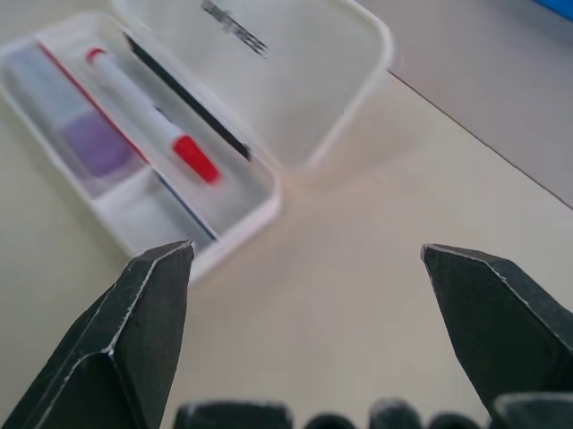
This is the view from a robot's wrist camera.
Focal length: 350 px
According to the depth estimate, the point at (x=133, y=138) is 21.7 cm from the camera.
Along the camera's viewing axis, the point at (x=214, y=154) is 21.5 cm out.
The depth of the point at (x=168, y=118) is 22.3 cm.
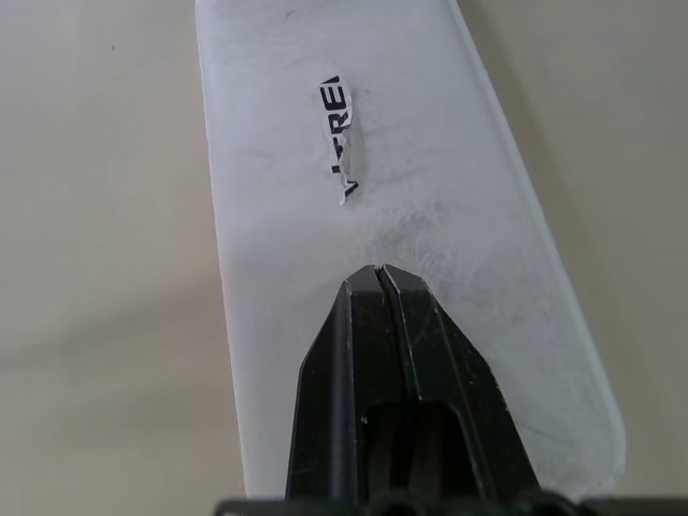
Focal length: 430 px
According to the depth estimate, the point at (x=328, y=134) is 11.6 cm from the camera.
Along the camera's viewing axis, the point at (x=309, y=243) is 11.0 cm out.
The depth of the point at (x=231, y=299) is 11.1 cm.
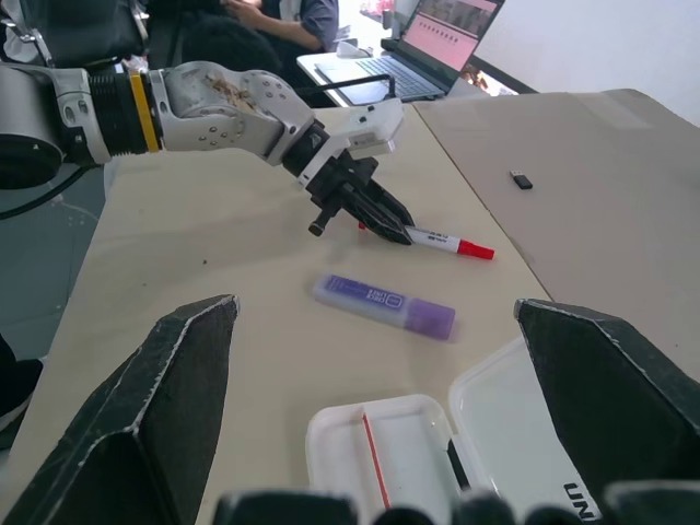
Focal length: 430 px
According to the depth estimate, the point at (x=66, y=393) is 27.8 cm from the camera.
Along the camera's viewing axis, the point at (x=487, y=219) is 43.7 cm out.
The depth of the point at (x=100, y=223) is 40.3 cm.
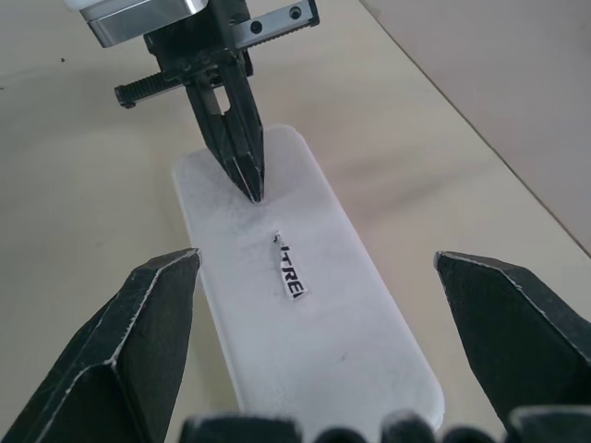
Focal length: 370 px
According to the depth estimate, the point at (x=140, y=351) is 6.4 cm from the camera.
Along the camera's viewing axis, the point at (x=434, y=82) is 30.2 cm out.
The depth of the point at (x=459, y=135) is 27.0 cm.
